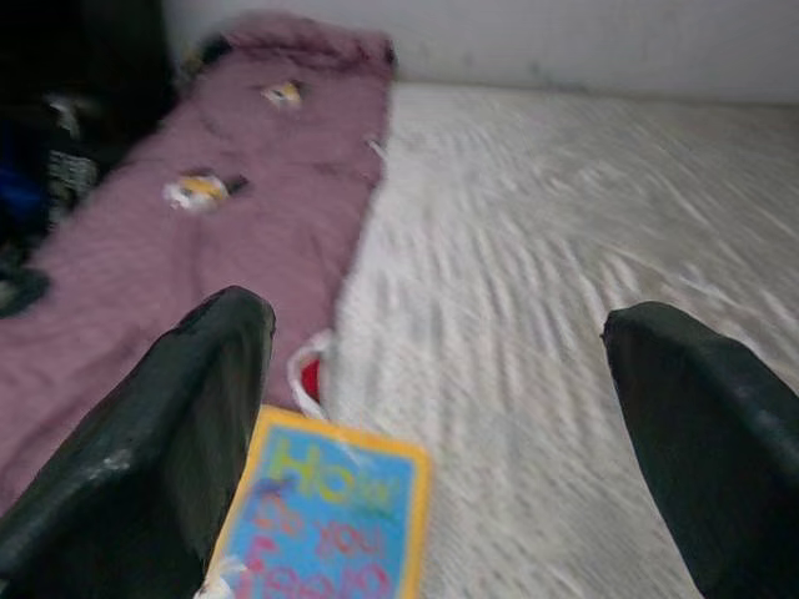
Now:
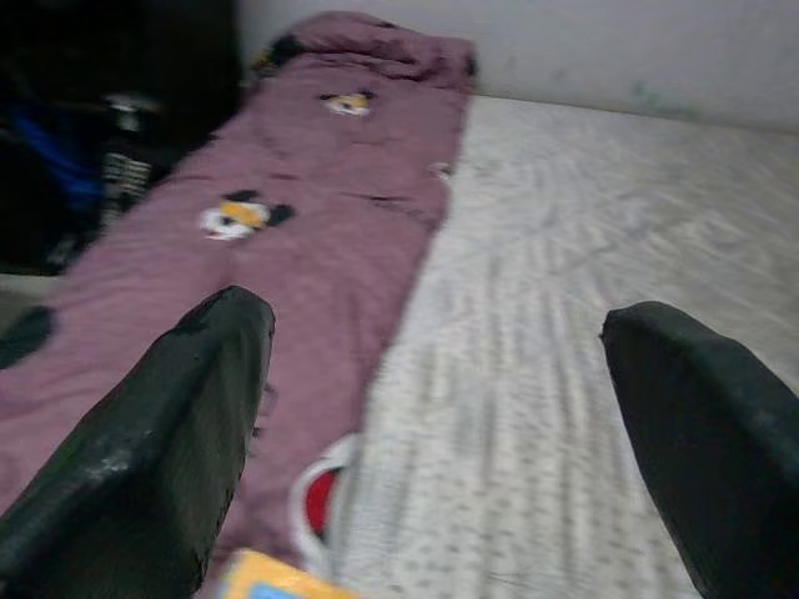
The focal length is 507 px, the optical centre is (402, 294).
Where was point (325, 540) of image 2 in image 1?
[319, 402]
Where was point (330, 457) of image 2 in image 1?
[312, 344]
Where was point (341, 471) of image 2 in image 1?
[323, 356]
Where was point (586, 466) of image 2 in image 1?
[511, 337]
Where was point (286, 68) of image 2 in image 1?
[217, 64]
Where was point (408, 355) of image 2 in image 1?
[364, 279]
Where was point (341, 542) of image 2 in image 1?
[331, 403]
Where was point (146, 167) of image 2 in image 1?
[87, 163]
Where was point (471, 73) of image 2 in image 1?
[388, 60]
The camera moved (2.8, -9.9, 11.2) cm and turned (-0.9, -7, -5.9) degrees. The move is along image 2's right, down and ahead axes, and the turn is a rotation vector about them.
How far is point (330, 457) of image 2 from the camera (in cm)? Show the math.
Same point in image 1: (312, 344)
Lens distortion: small
With the camera's turn undone = (312, 344) rotated by (0.9, 7, 5.9) degrees = (371, 329)
Disparity in y = 329 − 457 = -128 px
Pixels from centre = 329 − 294 = 35 px
Depth = (focal length × move down − pixels from centre × move ahead) ÷ disparity = (507 × (-9.9) − 35 × 11.2) ÷ (-128) = (-5019.3 − 392) ÷ (-128) = -5411.3 ÷ (-128) = 42.3 cm
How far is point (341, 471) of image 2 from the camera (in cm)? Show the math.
Same point in image 1: (323, 356)
Lens distortion: small
With the camera's turn undone = (323, 356) rotated by (0.9, 7, 5.9) degrees = (380, 342)
Disparity in y = 342 − 471 = -129 px
Pixels from centre = 342 − 294 = 48 px
Depth = (focal length × move down − pixels from centre × move ahead) ÷ disparity = (507 × (-9.9) − 48 × 11.2) ÷ (-129) = (-5019.3 − 537.6) ÷ (-129) = -5556.9 ÷ (-129) = 43.1 cm
